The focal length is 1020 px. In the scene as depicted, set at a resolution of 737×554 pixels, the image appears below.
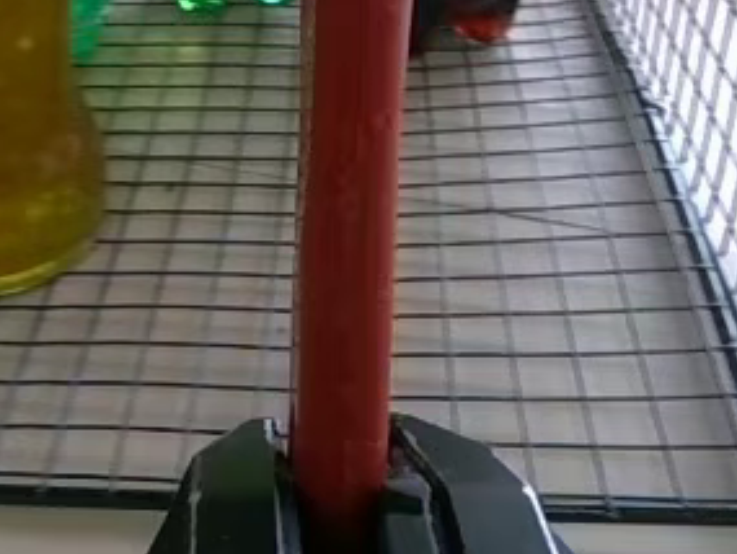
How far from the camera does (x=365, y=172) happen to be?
7.6cm

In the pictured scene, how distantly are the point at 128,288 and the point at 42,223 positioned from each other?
0.025m

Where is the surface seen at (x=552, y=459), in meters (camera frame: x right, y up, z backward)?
(0.034, -0.035, -0.197)

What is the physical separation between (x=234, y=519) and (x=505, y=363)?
14.8 cm

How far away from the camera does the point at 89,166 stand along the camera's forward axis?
9.65 inches

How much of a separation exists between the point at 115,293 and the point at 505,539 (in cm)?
17.6

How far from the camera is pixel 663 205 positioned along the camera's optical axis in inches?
10.23

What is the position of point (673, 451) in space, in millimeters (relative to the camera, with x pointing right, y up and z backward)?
(56, -33, -198)

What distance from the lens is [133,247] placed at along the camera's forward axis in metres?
0.249

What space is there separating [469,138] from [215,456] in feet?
0.695

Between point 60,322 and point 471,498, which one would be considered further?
point 60,322

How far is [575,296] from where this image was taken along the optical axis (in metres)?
0.233

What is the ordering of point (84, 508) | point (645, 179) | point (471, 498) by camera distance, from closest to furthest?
1. point (471, 498)
2. point (84, 508)
3. point (645, 179)

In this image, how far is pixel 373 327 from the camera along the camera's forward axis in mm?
79

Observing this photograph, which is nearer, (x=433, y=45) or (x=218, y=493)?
(x=218, y=493)

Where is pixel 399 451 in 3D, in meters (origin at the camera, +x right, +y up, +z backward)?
(0.003, -0.015, -0.087)

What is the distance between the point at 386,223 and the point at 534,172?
0.199 meters

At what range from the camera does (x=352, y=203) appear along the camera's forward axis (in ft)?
0.252

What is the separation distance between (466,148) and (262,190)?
2.21 inches

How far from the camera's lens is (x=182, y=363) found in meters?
0.215

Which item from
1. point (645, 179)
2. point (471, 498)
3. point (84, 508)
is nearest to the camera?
point (471, 498)

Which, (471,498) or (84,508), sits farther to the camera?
(84,508)

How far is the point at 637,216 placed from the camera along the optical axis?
25.7cm
